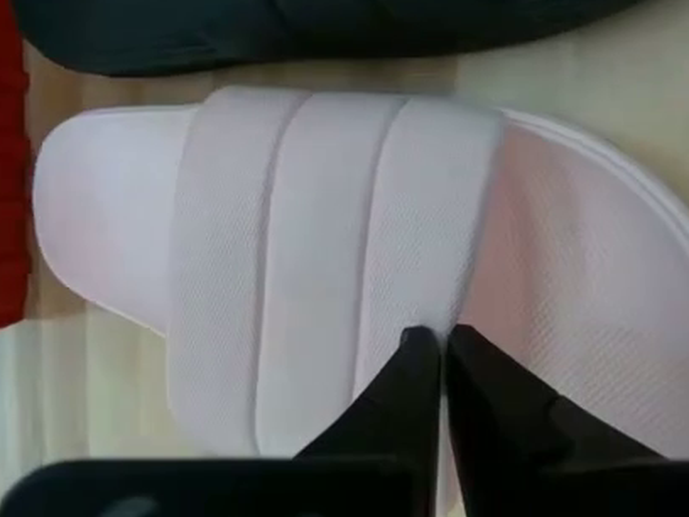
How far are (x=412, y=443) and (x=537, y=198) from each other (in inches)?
3.94

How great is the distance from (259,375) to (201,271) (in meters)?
0.034

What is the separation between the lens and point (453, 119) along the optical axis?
0.414ft

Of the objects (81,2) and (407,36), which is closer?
(407,36)

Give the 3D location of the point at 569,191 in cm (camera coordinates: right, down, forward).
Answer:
(5.9, -1.8, 13.9)

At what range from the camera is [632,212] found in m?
0.131

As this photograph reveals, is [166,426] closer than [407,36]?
No

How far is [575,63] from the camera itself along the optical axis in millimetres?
147

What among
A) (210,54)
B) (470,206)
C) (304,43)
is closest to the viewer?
(470,206)

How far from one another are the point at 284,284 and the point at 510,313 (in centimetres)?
6.3

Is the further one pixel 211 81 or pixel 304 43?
pixel 211 81

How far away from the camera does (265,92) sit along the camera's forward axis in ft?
0.519

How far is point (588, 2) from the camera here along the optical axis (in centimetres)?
12.6

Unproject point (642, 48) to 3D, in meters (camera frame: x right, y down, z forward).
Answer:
(0.079, -0.056, 0.137)

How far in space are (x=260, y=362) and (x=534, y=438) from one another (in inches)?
3.83

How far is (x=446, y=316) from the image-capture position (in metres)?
0.117

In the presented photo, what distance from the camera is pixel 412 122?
0.422 feet

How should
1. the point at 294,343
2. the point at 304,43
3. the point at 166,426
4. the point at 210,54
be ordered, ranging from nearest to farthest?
the point at 294,343, the point at 304,43, the point at 210,54, the point at 166,426

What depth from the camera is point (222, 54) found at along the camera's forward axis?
19.3 centimetres

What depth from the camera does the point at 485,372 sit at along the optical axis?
0.081m

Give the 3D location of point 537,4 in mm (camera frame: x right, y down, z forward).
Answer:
(47, -62, 128)

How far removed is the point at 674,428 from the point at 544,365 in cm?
3.5

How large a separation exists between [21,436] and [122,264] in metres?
0.201
